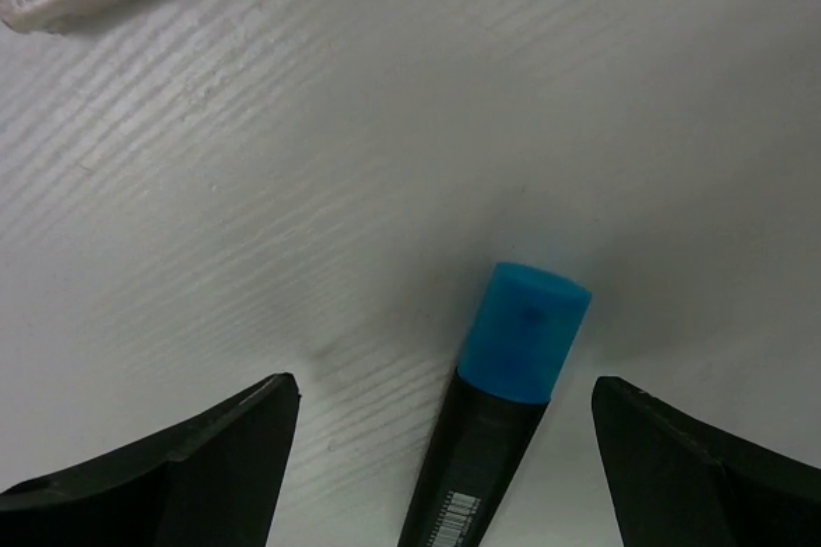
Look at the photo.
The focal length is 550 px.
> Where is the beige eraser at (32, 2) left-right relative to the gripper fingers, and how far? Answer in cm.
Compared with the fingertips, the beige eraser at (32, 2) sits off to the side by 8.5 centimetres to the left.
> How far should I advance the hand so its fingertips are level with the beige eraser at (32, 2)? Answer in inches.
In the pointing direction, the distance still to close between the jaws and the beige eraser at (32, 2) is 1.6 inches.
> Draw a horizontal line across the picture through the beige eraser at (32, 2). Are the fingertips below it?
Yes.
